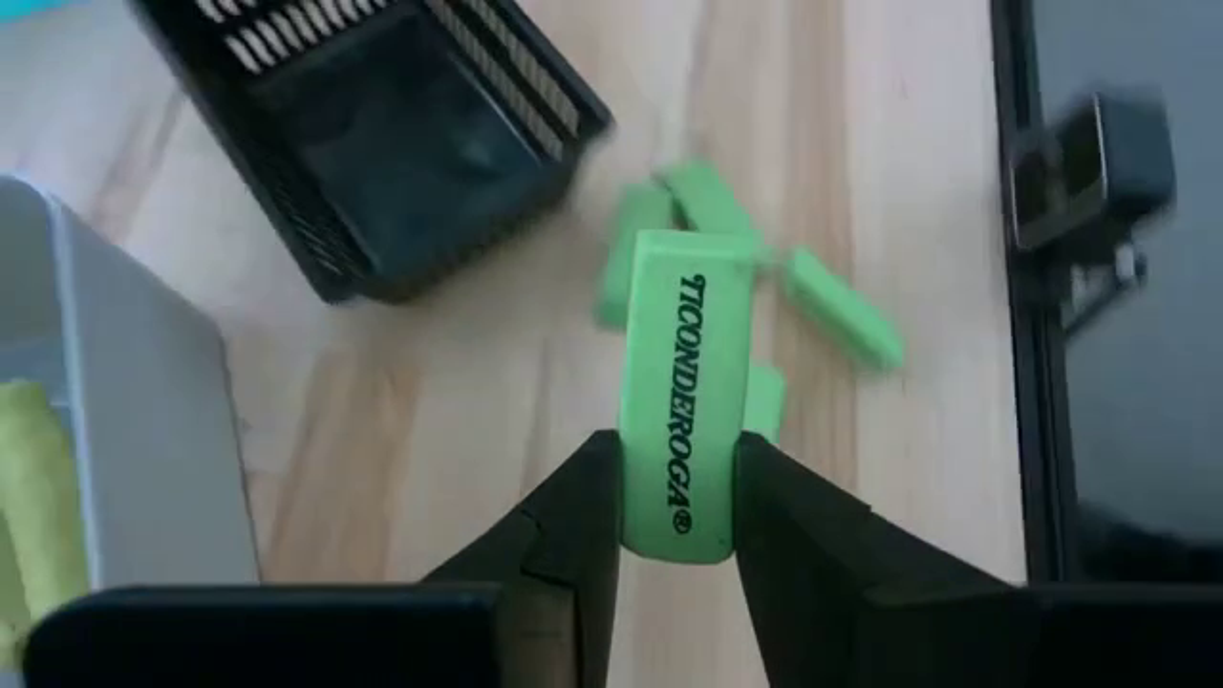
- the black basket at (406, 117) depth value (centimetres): 26.8
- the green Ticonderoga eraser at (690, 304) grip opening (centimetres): 2.0
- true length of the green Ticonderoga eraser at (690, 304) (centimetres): 5.6
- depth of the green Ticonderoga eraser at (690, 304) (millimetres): 106
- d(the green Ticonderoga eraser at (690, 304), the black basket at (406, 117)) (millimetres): 214
